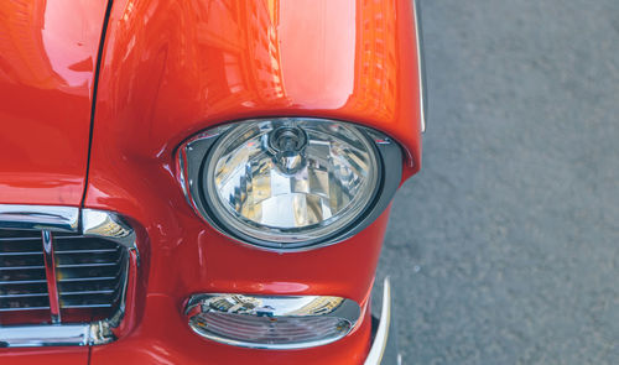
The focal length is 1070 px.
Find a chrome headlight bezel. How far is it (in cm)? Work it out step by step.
Position in the image: (199, 199)
Edges: (180, 180), (398, 184)
Size in the image = sqrt((398 - 180)**2 + (184 - 180)**2) = 218 px
True size ~ 22.5 cm
Distance from the camera = focal length * true size / size in the image = 1070 * 22.5 / 218 = 110.4 cm
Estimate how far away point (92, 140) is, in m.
1.107
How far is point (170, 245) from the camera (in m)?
1.157
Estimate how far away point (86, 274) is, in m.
1.201
